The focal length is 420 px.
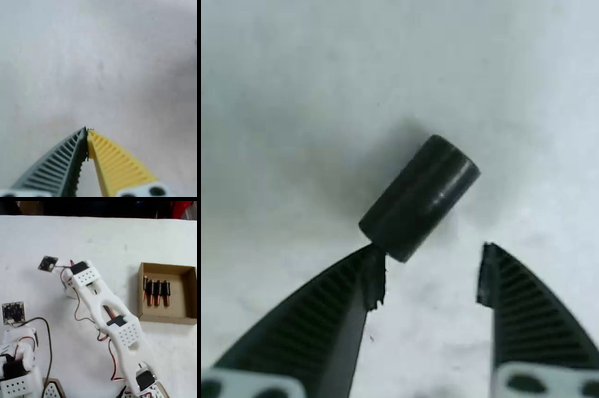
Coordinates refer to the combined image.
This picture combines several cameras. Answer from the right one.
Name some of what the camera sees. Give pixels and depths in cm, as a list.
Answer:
- black sleeve [419, 197]: 11.2 cm

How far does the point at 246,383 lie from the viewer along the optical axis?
0.075m

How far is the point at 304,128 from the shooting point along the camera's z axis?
0.385 ft

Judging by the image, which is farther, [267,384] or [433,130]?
[433,130]

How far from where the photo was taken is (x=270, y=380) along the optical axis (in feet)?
0.250

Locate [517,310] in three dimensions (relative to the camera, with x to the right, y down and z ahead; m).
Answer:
(0.027, 0.026, 0.097)

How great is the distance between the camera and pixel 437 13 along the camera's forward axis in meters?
0.112

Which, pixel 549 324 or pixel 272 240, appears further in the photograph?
pixel 272 240

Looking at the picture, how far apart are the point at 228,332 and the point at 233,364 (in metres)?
0.055

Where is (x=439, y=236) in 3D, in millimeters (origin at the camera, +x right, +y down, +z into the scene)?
(12, 12, 130)

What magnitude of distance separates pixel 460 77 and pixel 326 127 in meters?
0.040

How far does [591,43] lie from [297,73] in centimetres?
8.3

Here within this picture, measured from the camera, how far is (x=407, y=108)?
11.8 cm

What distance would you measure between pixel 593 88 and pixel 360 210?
77 millimetres

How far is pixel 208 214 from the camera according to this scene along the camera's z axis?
4.81 inches

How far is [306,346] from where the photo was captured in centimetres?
9.0

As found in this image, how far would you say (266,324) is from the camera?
9.5 centimetres

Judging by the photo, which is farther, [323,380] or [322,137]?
[322,137]
